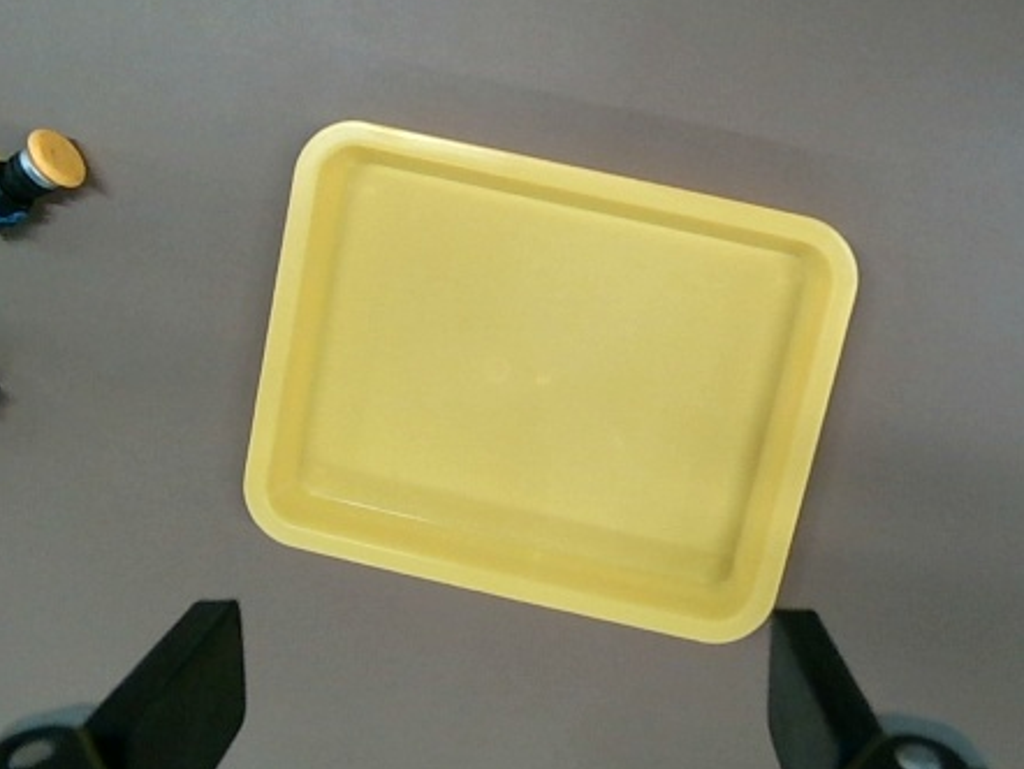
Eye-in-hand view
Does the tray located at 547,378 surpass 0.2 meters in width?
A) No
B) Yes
B) Yes
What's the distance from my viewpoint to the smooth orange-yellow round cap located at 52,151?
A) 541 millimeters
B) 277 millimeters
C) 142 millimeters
A) 541 millimeters
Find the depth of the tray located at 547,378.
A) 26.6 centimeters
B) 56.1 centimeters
B) 56.1 centimeters
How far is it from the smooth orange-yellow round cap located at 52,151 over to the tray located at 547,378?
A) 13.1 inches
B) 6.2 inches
A) 13.1 inches
